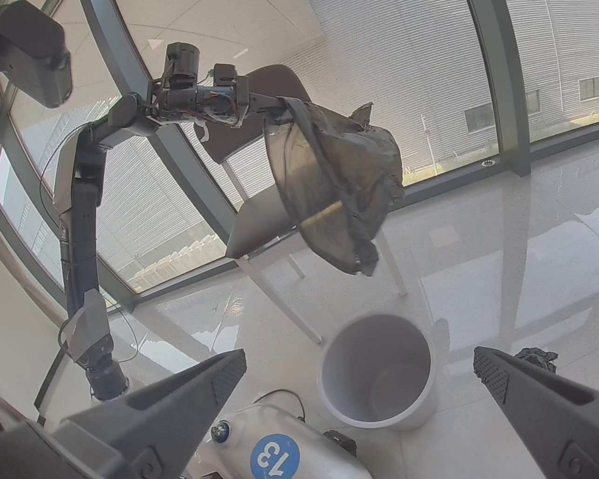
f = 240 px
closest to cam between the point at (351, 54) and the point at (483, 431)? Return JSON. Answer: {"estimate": "point at (483, 431)"}
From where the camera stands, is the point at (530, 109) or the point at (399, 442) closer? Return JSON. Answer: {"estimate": "point at (399, 442)"}
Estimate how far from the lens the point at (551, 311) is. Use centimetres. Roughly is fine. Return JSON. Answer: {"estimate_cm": 39}
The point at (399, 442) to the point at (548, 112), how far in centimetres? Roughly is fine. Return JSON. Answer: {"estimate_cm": 152}
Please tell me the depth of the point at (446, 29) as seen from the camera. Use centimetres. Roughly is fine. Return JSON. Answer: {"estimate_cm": 65}
